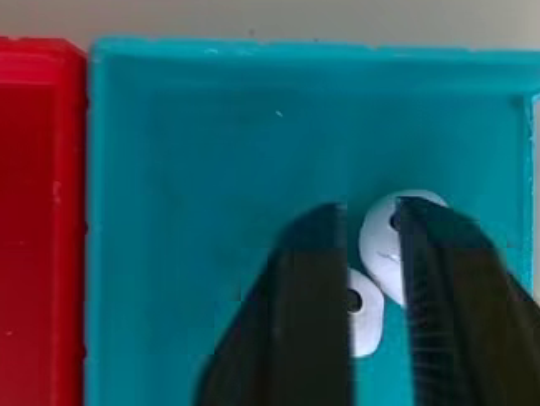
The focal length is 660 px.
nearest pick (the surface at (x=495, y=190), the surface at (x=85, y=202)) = the surface at (x=85, y=202)
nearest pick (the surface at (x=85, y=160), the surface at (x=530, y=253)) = the surface at (x=85, y=160)
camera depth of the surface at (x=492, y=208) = 12.7 cm
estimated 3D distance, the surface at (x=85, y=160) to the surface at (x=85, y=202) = 0.6 cm
